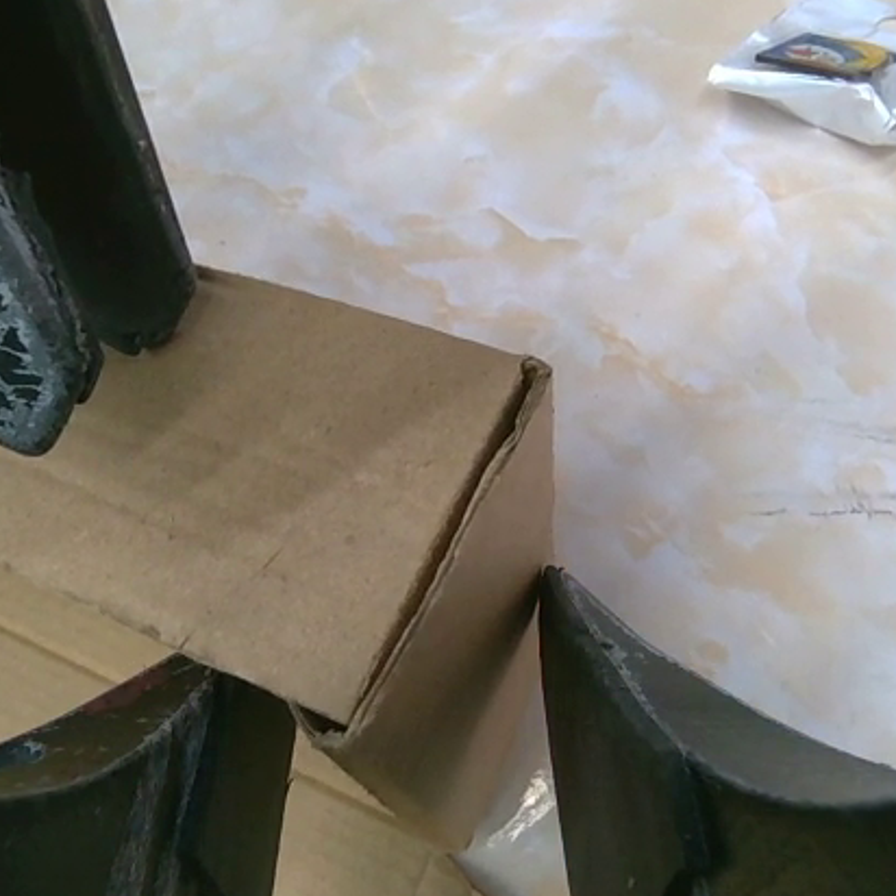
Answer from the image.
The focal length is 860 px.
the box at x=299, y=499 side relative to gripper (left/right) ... Left.
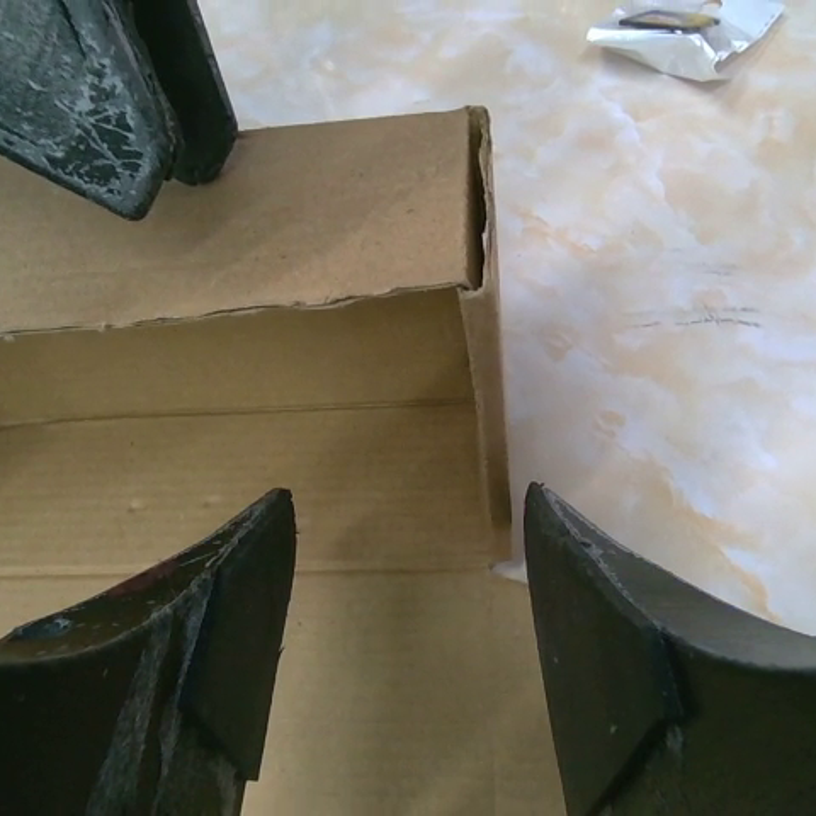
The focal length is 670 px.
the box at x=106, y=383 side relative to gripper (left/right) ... Left.
